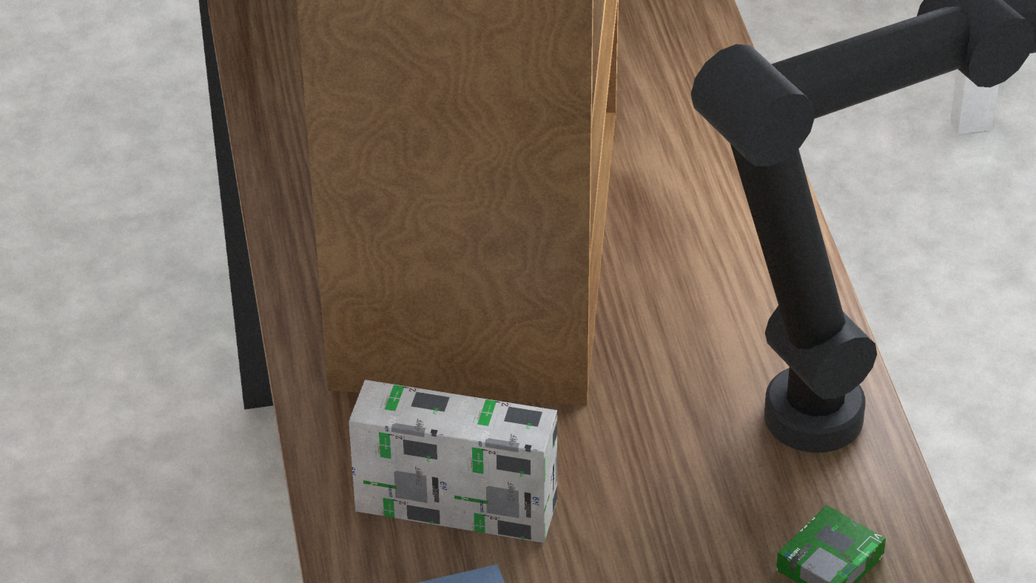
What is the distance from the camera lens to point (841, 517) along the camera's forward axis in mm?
2630

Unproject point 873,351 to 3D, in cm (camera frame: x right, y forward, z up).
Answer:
(35.9, 267.6, -6.1)

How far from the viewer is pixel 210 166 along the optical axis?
4.250 m

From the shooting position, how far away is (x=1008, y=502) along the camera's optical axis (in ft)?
12.125

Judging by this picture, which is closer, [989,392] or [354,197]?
[354,197]

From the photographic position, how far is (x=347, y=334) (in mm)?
2748

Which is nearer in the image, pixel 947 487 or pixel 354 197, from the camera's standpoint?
pixel 354 197

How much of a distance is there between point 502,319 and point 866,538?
431mm

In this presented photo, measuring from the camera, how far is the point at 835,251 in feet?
9.719

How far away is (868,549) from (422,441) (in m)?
0.449

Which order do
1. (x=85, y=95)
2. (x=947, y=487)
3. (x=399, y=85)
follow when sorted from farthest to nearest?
(x=85, y=95) > (x=947, y=487) > (x=399, y=85)

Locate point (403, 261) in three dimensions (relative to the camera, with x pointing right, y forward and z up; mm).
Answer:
(-115, 2672, 30)

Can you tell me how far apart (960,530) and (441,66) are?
1.451 meters

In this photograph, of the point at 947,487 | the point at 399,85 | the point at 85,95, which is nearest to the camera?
the point at 399,85

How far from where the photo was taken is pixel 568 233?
262.7 cm

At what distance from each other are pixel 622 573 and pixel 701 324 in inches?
14.58

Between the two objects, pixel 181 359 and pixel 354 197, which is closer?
pixel 354 197

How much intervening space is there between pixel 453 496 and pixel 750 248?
53.3 centimetres

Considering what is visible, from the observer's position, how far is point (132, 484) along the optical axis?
12.254ft

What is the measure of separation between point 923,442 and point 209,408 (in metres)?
1.028

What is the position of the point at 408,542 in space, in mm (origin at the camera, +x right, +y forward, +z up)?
(-110, 2647, -251)

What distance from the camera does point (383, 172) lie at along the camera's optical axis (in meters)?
2.594

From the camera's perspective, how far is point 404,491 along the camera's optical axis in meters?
2.640
